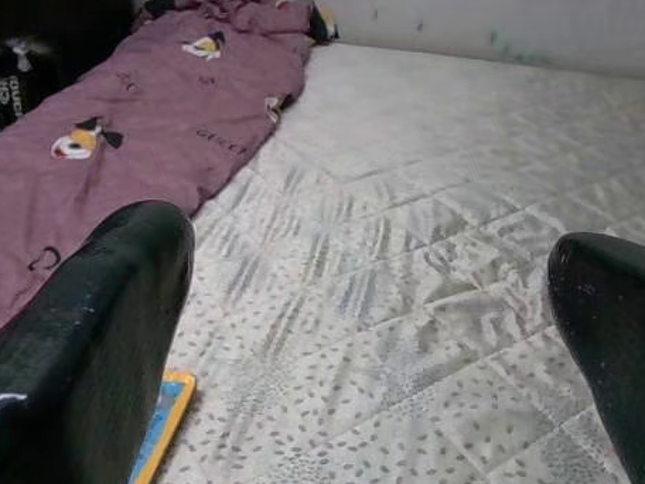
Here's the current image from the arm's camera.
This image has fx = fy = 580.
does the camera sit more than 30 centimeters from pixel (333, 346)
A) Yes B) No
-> A) Yes
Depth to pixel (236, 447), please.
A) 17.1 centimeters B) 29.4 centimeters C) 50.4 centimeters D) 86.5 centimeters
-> C) 50.4 centimeters
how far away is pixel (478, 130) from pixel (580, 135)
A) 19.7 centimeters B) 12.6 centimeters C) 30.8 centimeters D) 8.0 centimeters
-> A) 19.7 centimeters
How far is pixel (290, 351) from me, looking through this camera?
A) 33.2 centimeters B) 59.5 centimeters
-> B) 59.5 centimeters
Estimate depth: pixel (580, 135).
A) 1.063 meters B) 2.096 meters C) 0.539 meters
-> A) 1.063 meters
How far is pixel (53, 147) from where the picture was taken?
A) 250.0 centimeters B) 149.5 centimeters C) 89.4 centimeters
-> C) 89.4 centimeters
